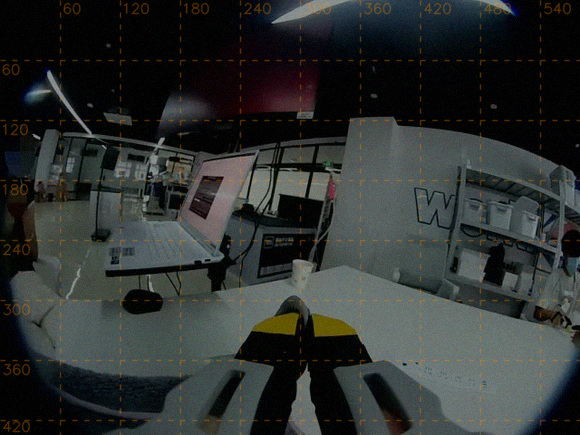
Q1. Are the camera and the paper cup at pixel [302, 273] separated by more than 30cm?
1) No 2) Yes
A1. 2)

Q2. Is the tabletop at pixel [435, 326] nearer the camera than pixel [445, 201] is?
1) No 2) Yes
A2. 2)

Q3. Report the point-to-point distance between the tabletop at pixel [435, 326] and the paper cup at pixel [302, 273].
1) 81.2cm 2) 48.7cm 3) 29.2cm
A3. 2)

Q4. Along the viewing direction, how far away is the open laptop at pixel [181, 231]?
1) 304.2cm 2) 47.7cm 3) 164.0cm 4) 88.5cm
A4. 2)

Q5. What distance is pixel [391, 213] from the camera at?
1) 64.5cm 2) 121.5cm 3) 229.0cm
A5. 3)

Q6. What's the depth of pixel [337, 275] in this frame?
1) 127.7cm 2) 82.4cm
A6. 2)

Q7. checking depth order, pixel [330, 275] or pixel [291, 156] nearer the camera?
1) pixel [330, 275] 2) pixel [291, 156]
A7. 1)

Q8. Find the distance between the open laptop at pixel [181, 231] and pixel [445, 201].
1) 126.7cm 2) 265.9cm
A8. 2)

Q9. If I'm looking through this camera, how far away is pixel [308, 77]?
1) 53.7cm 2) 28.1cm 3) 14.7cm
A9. 2)

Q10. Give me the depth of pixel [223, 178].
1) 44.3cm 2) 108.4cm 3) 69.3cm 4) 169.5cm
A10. 1)

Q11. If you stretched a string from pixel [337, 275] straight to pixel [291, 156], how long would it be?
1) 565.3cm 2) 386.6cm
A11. 2)

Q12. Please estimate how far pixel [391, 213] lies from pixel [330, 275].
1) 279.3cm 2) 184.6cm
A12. 2)

